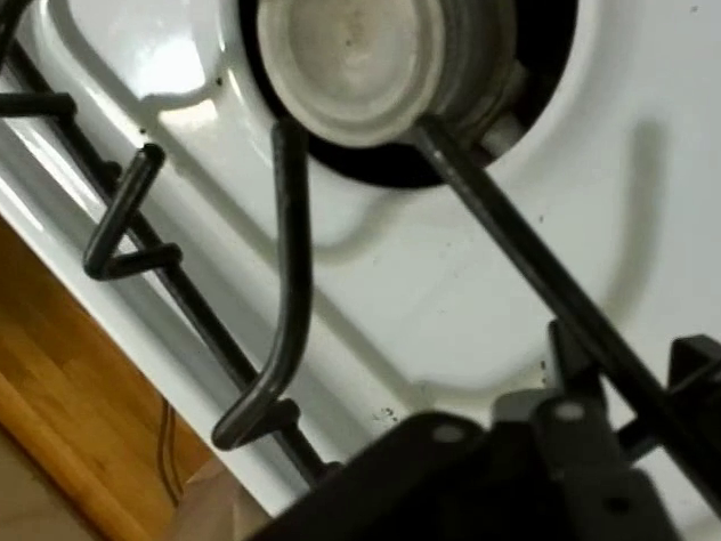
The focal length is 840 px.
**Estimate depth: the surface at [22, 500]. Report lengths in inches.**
66.8 in

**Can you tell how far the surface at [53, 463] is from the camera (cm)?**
176.3 cm

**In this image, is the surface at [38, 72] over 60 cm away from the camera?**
No

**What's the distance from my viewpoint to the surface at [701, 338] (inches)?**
6.1 in

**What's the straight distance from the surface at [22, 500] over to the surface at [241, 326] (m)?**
1.596 m

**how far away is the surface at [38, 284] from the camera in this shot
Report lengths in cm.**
166.0 cm

